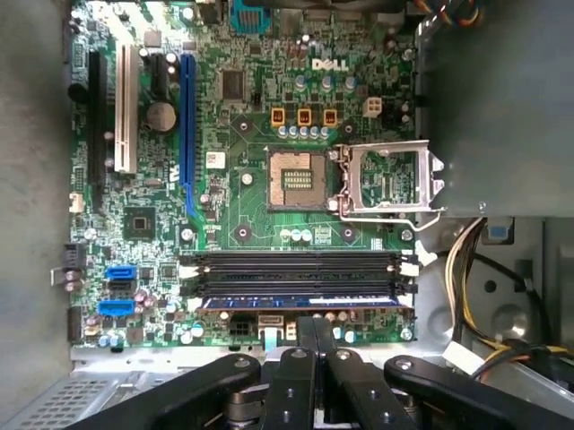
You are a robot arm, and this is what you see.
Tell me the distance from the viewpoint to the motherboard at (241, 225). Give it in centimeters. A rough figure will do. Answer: About 25 centimeters from the camera.
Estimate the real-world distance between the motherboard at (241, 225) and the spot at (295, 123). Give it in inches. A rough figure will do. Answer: It comes to 3 inches.
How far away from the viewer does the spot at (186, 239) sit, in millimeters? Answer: It's about 247 millimeters away.
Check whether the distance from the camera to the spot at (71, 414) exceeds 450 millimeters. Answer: nope
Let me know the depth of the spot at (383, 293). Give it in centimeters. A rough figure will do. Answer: Depth: 25 centimeters.
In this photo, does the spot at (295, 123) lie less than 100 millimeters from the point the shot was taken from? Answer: nope
